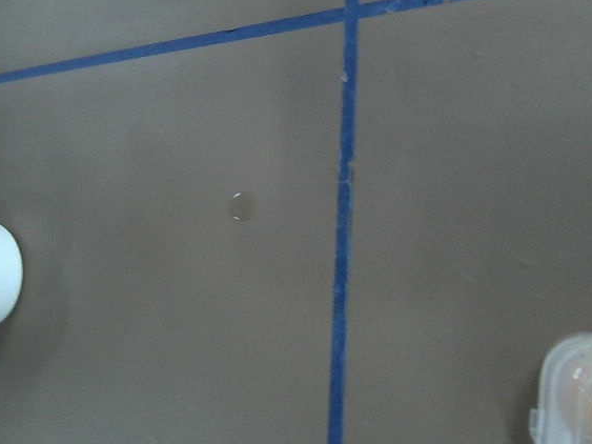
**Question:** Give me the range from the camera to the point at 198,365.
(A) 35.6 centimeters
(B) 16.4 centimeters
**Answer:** (A) 35.6 centimeters

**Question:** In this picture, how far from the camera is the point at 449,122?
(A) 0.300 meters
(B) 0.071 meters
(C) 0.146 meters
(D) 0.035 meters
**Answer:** (A) 0.300 meters

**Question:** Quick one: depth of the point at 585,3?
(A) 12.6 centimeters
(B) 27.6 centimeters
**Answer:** (B) 27.6 centimeters

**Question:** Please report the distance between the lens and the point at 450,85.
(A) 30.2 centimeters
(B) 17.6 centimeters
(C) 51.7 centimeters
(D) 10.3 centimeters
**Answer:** (A) 30.2 centimeters

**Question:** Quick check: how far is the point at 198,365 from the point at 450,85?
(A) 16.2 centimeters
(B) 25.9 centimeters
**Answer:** (B) 25.9 centimeters

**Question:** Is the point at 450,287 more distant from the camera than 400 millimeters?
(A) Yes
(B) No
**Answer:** (B) No

